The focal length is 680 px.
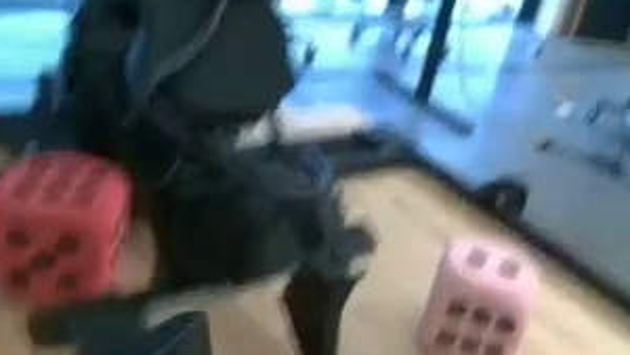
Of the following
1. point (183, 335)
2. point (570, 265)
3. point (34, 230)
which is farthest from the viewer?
point (570, 265)

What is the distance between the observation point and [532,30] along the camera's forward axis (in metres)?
4.850

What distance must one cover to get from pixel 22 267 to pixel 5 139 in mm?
218

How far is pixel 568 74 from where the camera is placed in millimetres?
4749

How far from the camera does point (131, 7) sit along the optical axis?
0.339m

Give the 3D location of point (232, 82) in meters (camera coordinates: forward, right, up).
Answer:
(0.287, -0.033, 0.038)

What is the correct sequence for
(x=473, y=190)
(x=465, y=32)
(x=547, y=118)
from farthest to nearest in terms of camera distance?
1. (x=465, y=32)
2. (x=547, y=118)
3. (x=473, y=190)

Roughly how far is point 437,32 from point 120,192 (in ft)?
10.319

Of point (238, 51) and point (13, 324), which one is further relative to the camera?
point (13, 324)

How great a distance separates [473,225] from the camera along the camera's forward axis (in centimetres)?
74.0

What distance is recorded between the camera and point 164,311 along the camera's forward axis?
332mm

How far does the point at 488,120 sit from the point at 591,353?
125.99 inches

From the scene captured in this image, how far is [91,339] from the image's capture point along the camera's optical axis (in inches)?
11.75

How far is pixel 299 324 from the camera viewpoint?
392mm

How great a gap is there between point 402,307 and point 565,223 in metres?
2.358

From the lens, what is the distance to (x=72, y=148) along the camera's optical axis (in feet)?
2.136

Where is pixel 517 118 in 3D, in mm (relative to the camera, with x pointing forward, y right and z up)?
(3780, 1162, 338)

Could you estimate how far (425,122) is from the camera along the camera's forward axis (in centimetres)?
342.3

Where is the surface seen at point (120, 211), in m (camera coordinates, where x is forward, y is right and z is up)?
(0.520, -0.141, -0.025)

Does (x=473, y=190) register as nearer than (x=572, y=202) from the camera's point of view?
Yes

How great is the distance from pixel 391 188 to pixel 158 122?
0.495m

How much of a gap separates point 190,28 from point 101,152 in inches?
14.08

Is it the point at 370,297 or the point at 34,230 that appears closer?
the point at 34,230
